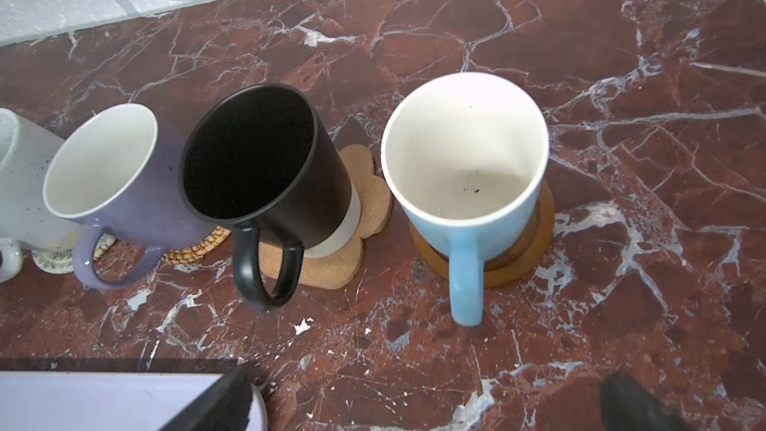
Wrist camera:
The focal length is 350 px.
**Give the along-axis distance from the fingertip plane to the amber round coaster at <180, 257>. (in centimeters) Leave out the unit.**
19.0

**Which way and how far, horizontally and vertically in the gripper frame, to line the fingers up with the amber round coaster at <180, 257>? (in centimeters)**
left by 20.5; down by 10.4

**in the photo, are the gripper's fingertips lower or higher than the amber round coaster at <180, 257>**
Lower.

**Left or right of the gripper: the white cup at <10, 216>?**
left

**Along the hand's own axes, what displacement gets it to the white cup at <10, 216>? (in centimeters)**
left by 30.6; down by 5.2; forward by 17.0

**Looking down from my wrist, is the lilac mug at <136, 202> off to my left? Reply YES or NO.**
YES.

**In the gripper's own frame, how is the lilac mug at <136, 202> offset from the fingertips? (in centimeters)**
left by 19.0; down by 3.1; forward by 15.0

